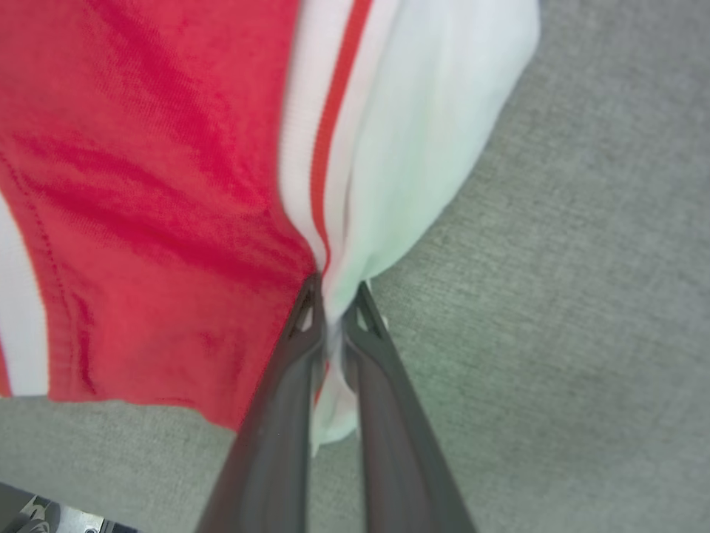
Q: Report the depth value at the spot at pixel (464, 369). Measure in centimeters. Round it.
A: 11
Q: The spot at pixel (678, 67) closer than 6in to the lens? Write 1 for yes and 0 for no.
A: 1
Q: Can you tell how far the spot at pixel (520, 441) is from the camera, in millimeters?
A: 114
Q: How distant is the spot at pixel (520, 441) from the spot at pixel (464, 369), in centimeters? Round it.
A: 3
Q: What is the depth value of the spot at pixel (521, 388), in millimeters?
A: 108
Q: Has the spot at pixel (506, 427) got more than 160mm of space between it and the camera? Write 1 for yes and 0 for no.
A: 0
